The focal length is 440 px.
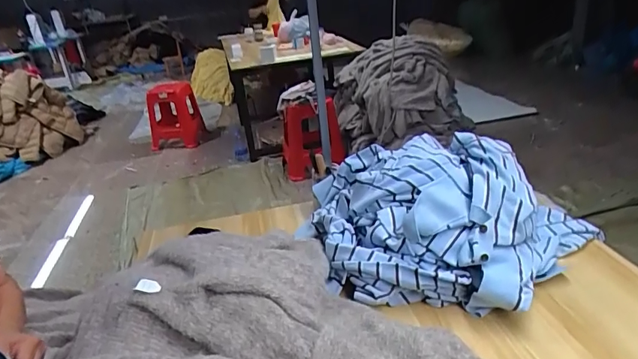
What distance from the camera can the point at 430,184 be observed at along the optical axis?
33.60 inches

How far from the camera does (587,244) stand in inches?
36.28

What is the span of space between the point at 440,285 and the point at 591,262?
337 mm

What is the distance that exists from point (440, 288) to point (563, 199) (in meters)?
2.03

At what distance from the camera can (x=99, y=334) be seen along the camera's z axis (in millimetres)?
626

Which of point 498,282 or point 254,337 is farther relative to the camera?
point 498,282

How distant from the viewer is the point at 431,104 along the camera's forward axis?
276.7 centimetres

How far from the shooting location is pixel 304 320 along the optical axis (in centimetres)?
60.0

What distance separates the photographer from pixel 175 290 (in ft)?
1.99

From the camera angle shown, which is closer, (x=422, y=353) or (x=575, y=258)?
(x=422, y=353)

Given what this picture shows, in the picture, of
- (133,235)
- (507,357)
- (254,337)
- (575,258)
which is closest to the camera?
(254,337)

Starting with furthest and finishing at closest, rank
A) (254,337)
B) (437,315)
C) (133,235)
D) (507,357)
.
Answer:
(133,235) > (437,315) > (507,357) > (254,337)

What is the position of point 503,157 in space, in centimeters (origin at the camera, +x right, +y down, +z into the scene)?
(37.6, -4.5, 89.7)

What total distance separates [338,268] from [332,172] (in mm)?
300

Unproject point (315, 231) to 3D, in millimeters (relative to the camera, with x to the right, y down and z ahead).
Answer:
(-8, 120, 1008)

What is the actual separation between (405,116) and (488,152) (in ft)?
5.74

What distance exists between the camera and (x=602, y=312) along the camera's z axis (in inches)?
29.22

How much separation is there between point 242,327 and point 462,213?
0.45 m

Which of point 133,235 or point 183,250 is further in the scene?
point 133,235

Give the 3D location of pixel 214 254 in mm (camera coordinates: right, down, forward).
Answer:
(-159, 114, 666)

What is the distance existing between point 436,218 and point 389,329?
227 millimetres

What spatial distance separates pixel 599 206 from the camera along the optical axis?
2474 mm

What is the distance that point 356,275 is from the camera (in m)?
0.82
